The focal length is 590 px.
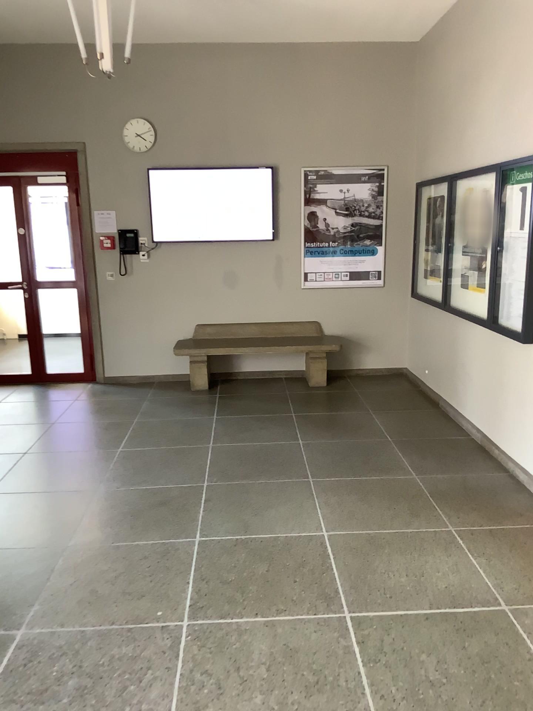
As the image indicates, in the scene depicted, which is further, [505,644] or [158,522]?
[158,522]

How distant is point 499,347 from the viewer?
4.11 metres

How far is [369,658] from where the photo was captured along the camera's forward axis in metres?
2.27

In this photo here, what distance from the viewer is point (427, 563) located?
2.88 m

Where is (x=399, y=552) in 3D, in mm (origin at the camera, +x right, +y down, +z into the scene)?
(674, 1027, 2977)

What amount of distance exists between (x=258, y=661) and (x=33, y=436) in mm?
3115

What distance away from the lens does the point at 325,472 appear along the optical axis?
3951 millimetres

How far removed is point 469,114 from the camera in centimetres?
443

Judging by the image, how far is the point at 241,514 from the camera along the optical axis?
341 cm

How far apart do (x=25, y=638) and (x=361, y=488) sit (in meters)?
2.04

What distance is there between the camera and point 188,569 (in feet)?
9.46

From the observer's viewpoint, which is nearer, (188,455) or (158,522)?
(158,522)

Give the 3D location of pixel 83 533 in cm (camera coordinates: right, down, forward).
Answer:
(-100, 101, 325)

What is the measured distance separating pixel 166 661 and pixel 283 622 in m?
0.50

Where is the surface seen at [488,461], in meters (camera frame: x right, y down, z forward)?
(1.54, 0.78, 4.10)

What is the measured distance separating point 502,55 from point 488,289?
155 cm

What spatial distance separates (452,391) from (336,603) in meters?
2.70

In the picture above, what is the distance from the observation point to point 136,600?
2664mm

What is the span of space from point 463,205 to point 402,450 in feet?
6.27

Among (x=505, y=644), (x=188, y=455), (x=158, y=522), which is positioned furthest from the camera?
(x=188, y=455)

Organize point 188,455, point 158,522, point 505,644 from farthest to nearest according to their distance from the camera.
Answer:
point 188,455 → point 158,522 → point 505,644

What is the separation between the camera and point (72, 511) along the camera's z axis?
350 cm
